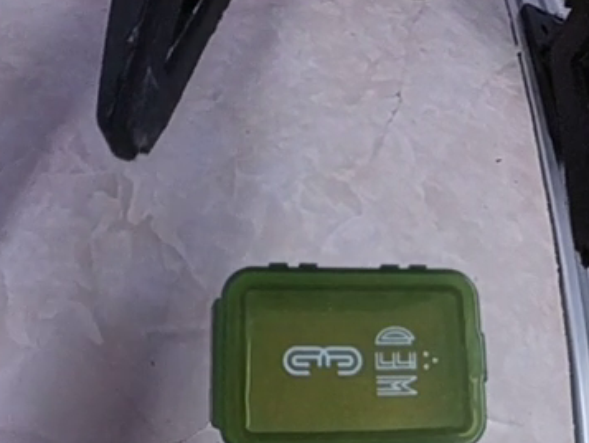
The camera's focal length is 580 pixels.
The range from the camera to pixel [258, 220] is 10.0 inches.
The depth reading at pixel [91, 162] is 9.8 inches.
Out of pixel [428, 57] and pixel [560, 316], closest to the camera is pixel [560, 316].
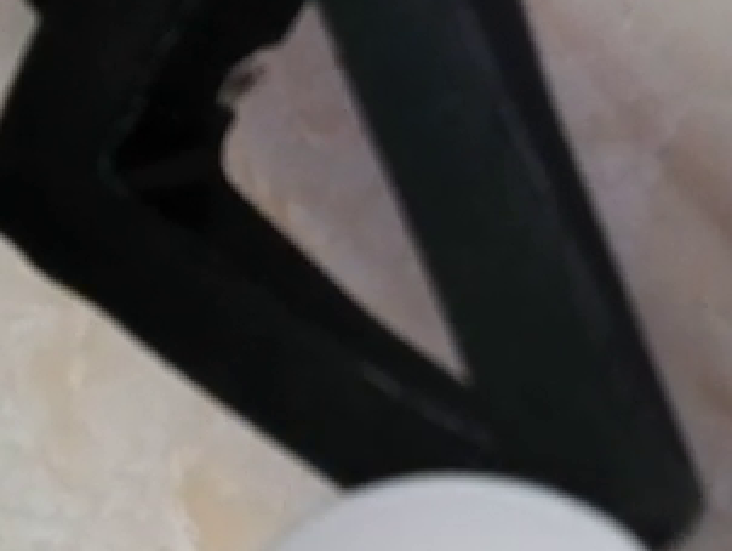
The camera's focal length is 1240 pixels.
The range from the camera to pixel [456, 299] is 3.6 inches.
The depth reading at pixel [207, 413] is 12.4 inches.
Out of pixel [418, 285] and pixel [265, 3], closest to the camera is pixel [265, 3].
